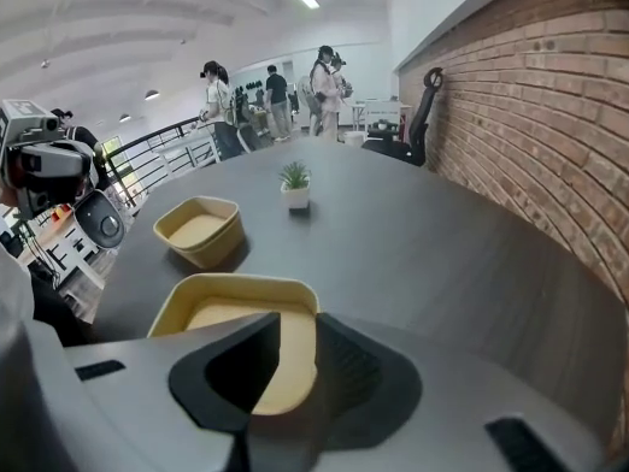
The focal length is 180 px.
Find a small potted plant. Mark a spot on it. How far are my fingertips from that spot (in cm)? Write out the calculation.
Where the fingertips would meet: at (288, 311), depth: about 10.7 cm
Small potted plant: at (297, 176), depth: about 32.7 cm
Forward = object depth - fingertip depth = 32.7 - 10.7 = 22.0 cm
Right of the fingertips: about 0.1 cm
Down from the fingertips: about -14.5 cm
Straight-line distance = sqrt(forward^2 + right^2 + down^2) = sqrt(22.0^2 + 0.1^2 + (-14.5)^2) = 26.3 cm
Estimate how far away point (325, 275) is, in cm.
22.6
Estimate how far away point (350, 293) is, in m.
0.200
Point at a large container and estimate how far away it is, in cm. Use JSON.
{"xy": [203, 230], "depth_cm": 32.4}
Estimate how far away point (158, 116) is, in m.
4.197
